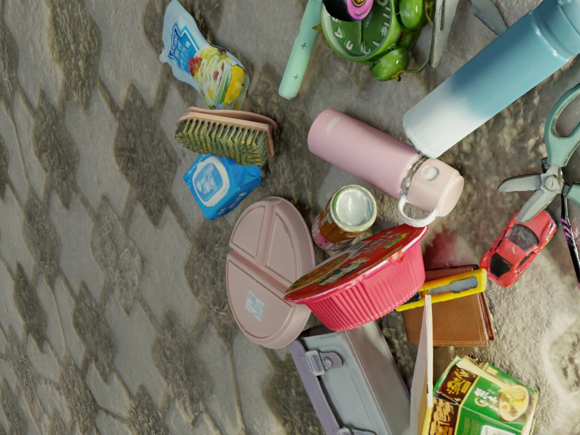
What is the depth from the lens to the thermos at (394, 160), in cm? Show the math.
Edge pixels: (308, 134), (454, 206)
Actual size across the line of sight ≈ 20.0 cm
Size in the image = √((454 − 308)² + (206 − 134)²) = 163 px
Focal length ≈ 550 px
Depth = focal length × actual size / size in the image = 550 × 20.0 / 163 = 67.5 cm
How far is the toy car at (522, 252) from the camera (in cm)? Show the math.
Edge pixels: (546, 210), (489, 279)
Actual size across the line of sight ≈ 10.0 cm
Size in the image = √((546 − 489)² + (279 − 210)²) = 89 px
Depth = focal length × actual size / size in the image = 550 × 10.0 / 89 = 61.8 cm
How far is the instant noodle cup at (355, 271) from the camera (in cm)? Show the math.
Edge pixels: (295, 303), (427, 228)
Actual size across the line of sight ≈ 18.3 cm
Size in the image = √((427 − 295)² + (303 − 228)²) = 152 px
Depth = focal length × actual size / size in the image = 550 × 18.3 / 152 = 66.2 cm
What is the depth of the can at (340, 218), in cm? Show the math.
Edge pixels: (369, 190), (318, 246)
Actual size across the line of sight ≈ 9.6 cm
Size in the image = √((369 − 318)² + (246 − 190)²) = 76 px
Depth = focal length × actual size / size in the image = 550 × 9.6 / 76 = 69.5 cm
